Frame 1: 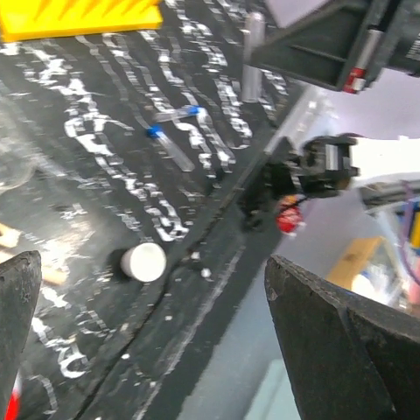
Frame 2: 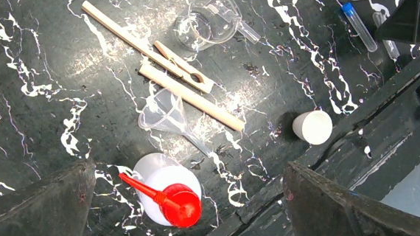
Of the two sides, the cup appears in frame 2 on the right.
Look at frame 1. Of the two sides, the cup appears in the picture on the left.
